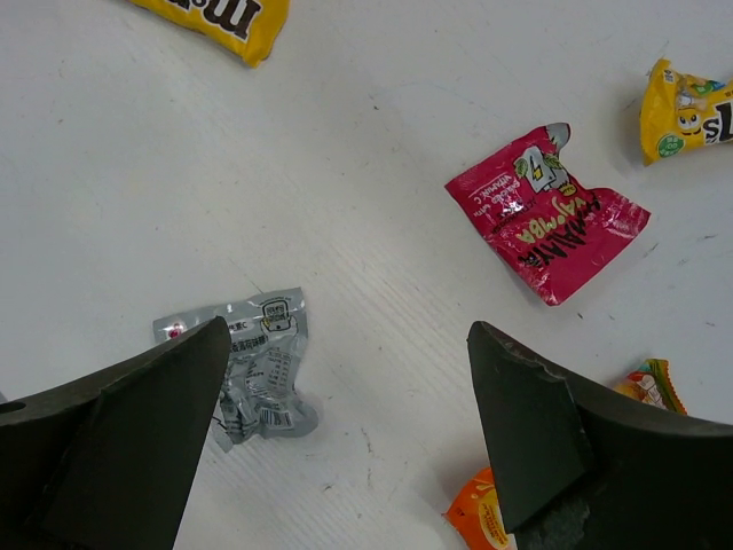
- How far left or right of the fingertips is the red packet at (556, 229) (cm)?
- Right by 12.8 cm
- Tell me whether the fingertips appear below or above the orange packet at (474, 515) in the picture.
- Above
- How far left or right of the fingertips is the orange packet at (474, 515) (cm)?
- Right by 6.6 cm
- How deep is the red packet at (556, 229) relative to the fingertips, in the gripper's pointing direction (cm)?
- About 12.8 cm
